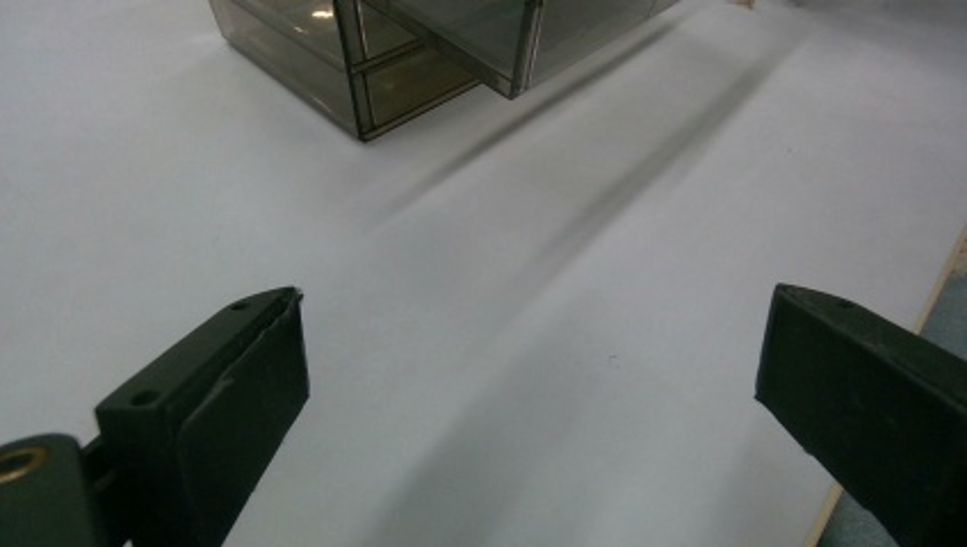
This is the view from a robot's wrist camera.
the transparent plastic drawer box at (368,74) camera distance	213 mm
